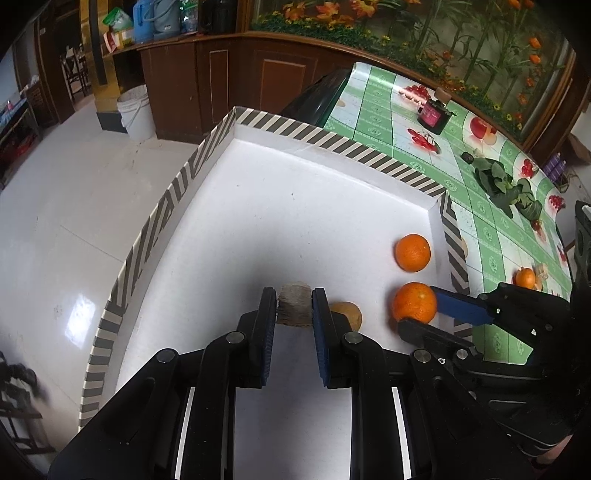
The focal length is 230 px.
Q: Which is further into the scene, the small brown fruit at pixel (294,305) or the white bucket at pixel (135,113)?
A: The white bucket.
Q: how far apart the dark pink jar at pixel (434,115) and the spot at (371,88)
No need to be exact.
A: About 16 centimetres.
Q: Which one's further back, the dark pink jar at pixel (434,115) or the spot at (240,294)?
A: The dark pink jar at pixel (434,115).
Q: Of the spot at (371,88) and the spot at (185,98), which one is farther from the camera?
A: The spot at (185,98).
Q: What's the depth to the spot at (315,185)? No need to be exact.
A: About 19 centimetres.
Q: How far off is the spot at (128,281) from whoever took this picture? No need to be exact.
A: About 10 centimetres.
